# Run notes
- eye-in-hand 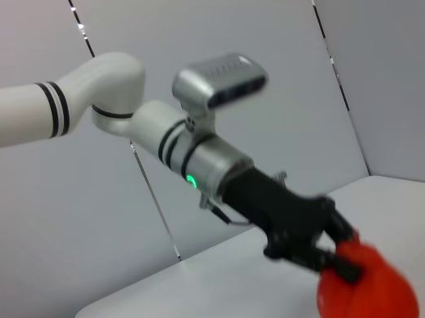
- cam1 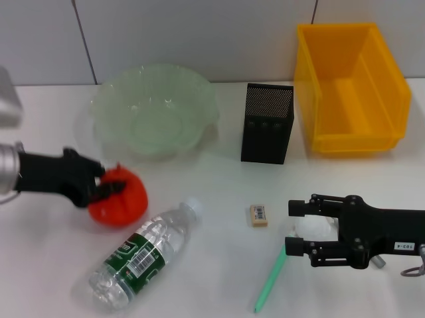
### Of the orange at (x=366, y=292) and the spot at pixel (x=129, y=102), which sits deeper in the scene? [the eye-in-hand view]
spot at pixel (x=129, y=102)

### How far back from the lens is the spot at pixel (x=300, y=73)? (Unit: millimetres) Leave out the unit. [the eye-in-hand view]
923

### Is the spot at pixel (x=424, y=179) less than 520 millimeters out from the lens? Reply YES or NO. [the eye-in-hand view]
NO

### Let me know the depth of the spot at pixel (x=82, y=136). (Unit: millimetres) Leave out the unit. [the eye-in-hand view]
848

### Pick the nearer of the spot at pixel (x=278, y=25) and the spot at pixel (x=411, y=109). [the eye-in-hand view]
spot at pixel (x=411, y=109)

